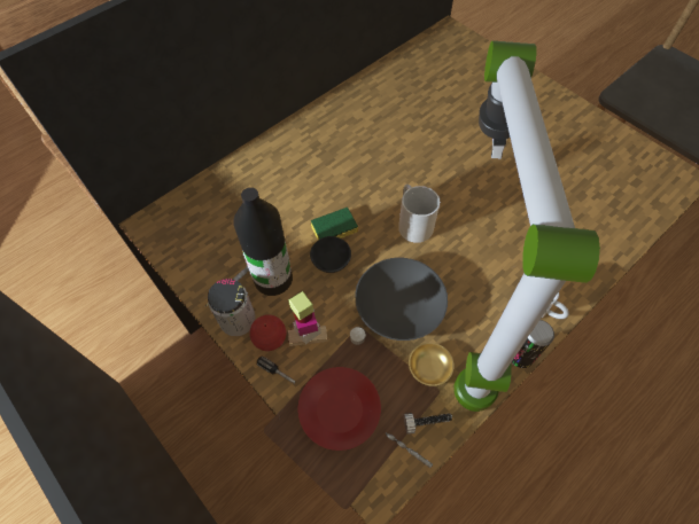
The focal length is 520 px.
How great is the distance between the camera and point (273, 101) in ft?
4.45

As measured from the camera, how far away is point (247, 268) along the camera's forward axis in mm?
1184

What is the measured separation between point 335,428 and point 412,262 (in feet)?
1.27

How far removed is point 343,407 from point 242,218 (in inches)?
16.44

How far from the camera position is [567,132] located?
1.40 metres

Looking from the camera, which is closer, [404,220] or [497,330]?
[497,330]

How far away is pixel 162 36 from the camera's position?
3.334 ft

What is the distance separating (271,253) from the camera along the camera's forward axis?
101.5 cm

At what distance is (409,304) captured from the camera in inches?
45.02

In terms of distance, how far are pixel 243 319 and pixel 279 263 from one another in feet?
0.44

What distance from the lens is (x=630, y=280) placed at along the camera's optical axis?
6.381 feet

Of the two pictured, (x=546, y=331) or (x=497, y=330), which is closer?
(x=497, y=330)

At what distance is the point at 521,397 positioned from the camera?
5.673 ft

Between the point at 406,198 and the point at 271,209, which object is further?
the point at 406,198

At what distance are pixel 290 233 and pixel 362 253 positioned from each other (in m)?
0.18

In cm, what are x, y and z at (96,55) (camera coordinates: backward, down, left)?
(-95.1, -37.6, 46.0)

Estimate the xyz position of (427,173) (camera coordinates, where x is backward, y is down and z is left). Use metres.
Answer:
(-1.332, -0.225, -0.198)
